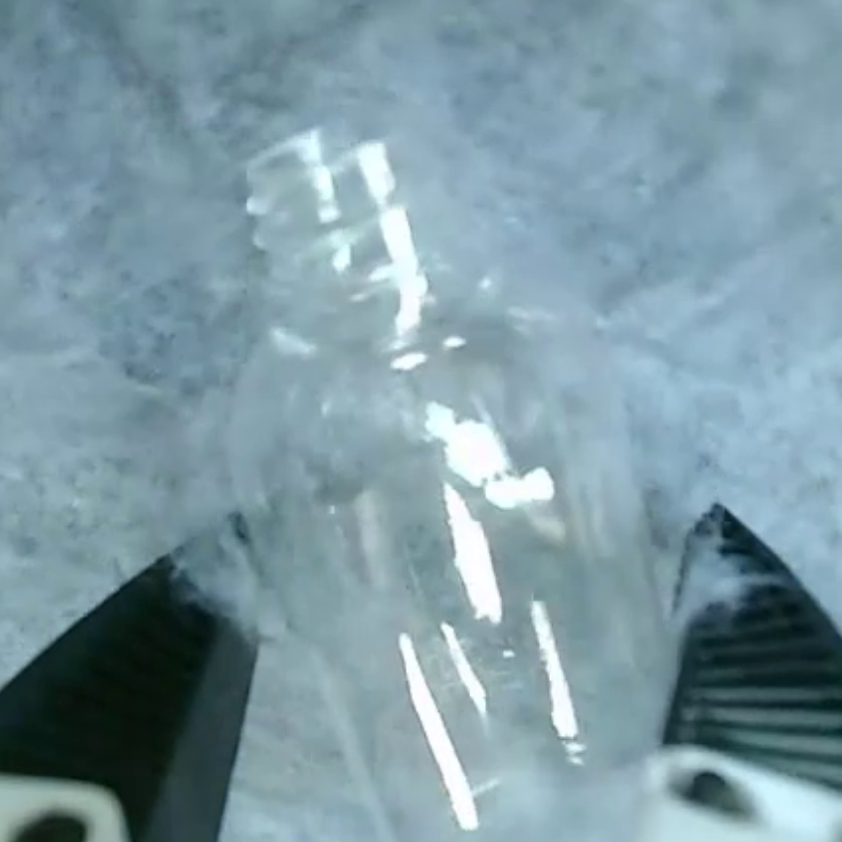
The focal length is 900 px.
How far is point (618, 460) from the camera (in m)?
0.116
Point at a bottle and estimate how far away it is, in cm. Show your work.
Pixel: (432, 474)
Endpoints: (252, 541), (626, 448)
Size in pixels = √((626 - 252)² + (541 - 448)²) = 385 px
Real size ≈ 5.2 cm
Distance from the camera = focal length · real size / size in pixels = 900 · 5.2 / 385 = 12.2 cm
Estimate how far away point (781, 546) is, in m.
0.123
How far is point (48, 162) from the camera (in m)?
0.110
